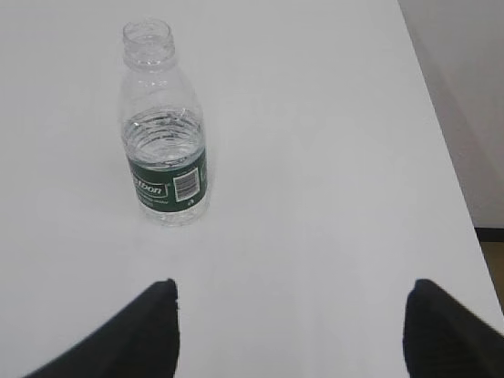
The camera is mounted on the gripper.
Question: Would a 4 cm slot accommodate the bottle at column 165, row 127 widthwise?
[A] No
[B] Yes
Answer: A

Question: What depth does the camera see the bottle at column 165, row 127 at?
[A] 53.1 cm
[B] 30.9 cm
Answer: B

